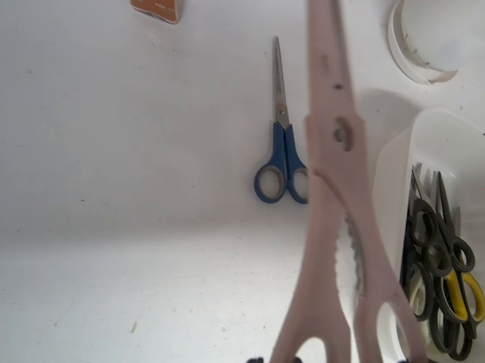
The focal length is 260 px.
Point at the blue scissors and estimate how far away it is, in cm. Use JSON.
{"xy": [285, 164], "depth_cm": 26.0}
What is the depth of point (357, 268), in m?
0.09
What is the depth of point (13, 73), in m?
0.20
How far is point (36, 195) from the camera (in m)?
0.20
